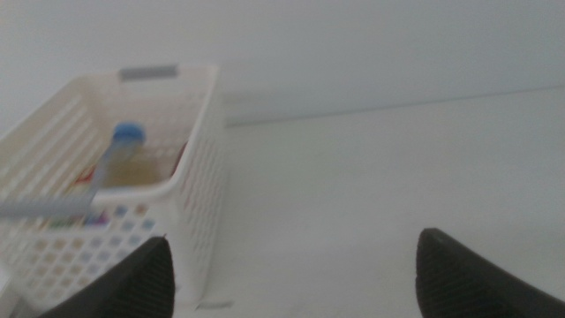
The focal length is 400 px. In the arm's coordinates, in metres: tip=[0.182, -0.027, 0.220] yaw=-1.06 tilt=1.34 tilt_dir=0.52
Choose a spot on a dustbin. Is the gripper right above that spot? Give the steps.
Dustbin: at (199, 177)
Where the gripper would land: below the picture
Error right in the picture ≈ -0.084 m
Error up in the picture ≈ 0.211 m
Picture right, in the arm's axes = (cos(yaw), sin(yaw)) = (cos(-1.06), sin(-1.06)) = (0.489, -0.872)
Picture up, in the arm's axes = (-sin(yaw), cos(yaw)) = (0.872, 0.489)
Move = error right × picture right + error up × picture up = -0.084 × (0.489, -0.872) + 0.211 × (0.872, 0.489) = (0.143, 0.176) m
New position = tip + move = (0.182, -0.027) + (0.143, 0.176) = (0.325, 0.149) m
Distance to move = √(0.143² + 0.176²) = 0.227 m
Lined up (within 0.02 m)? 0.227 ≥ 0.02, so no
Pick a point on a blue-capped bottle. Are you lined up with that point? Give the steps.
Blue-capped bottle: at (116, 159)
Where the gripper would land: below the picture
Error right in the picture ≈ -0.199 m
Error up in the picture ≈ 0.298 m
Picture right, in the arm's axes = (cos(yaw), sin(yaw)) = (cos(-1.06), sin(-1.06)) = (0.489, -0.872)
Picture up, in the arm's axes = (-sin(yaw), cos(yaw)) = (0.872, 0.489)
Move = error right × picture right + error up × picture up = -0.199 × (0.489, -0.872) + 0.298 × (0.872, 0.489) = (0.163, 0.319) m
New position = tip + move = (0.182, -0.027) + (0.163, 0.319) = (0.345, 0.292) m
Distance to move = √(0.163² + 0.319²) = 0.358 m
Lined up (within 0.02 m)? 0.358 ≥ 0.02, so no
